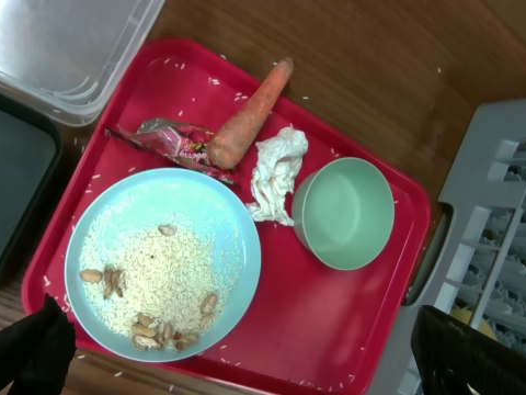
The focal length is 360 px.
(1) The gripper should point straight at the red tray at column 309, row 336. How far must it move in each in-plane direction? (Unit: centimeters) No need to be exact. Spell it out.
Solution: eight centimetres right; twenty-six centimetres down
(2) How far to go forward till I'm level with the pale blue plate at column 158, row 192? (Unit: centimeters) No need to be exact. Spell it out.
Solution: twenty-four centimetres
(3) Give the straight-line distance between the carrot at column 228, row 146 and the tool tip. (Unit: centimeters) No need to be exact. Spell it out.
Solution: twenty-five centimetres
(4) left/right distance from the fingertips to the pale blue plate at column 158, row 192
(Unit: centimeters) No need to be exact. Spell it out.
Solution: eight centimetres left
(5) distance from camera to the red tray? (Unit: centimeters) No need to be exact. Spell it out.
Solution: forty-two centimetres
